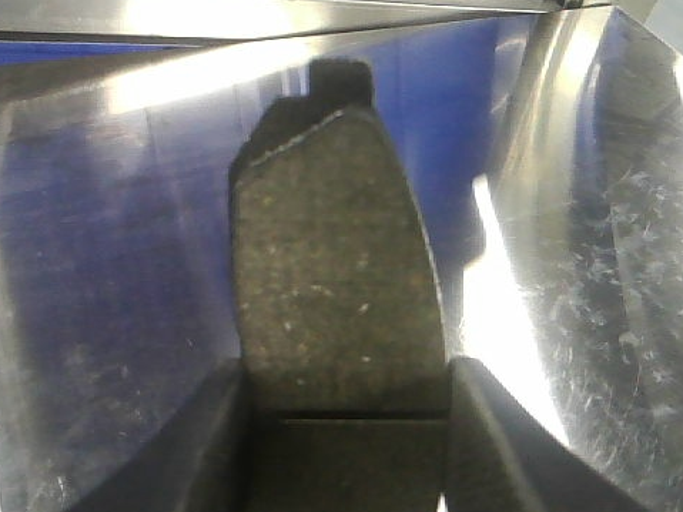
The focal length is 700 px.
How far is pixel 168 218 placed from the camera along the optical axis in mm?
420

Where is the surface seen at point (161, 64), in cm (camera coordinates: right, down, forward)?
(-13.7, -14.6, 53.4)

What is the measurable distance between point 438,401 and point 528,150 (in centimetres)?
43.6

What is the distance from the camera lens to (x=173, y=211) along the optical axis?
42.4 cm

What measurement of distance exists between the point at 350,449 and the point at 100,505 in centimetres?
4.9

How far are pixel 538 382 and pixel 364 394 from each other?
0.919 ft

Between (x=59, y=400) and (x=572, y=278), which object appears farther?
(x=572, y=278)

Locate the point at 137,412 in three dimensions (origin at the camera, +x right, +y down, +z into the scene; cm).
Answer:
(-9.4, 7.2, 33.1)

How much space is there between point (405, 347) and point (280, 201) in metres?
0.031

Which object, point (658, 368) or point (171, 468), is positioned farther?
point (658, 368)

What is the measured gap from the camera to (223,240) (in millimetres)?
409

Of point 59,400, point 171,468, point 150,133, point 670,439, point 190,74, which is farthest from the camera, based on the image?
point 190,74

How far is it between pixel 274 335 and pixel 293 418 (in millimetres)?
14

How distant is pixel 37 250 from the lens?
392 mm

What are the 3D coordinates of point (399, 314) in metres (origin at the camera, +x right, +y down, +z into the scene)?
(0.009, 0.009, 0.113)

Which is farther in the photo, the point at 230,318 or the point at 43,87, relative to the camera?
the point at 43,87

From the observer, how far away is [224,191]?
17.41 inches

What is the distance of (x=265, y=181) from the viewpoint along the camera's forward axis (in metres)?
0.111

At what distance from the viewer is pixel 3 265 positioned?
38.2 centimetres

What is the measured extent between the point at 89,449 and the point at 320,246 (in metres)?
0.248

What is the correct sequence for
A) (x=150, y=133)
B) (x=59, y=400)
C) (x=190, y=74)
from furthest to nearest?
(x=190, y=74) > (x=150, y=133) > (x=59, y=400)

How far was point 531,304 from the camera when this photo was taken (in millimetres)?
412

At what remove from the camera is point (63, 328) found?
14.14 inches
